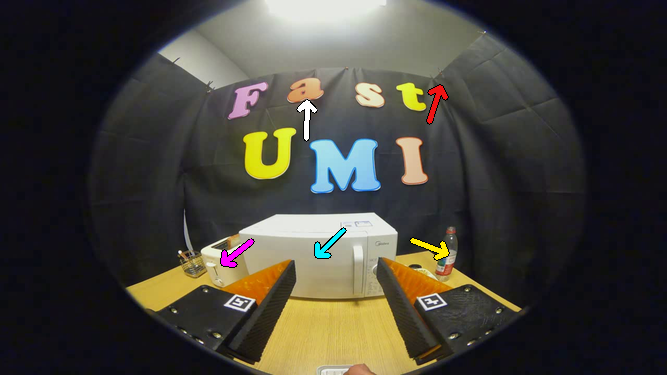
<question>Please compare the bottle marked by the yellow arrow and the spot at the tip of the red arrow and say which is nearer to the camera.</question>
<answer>The bottle marked by the yellow arrow</answer>
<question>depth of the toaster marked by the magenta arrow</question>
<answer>36.9 centimetres</answer>
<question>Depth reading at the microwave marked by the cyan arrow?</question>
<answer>36.6 centimetres</answer>
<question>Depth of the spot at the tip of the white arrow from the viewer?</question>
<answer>84.0 centimetres</answer>
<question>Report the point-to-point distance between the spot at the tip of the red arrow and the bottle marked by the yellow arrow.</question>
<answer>114.2 centimetres</answer>
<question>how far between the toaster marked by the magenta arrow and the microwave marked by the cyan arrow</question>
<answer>29.0 centimetres</answer>
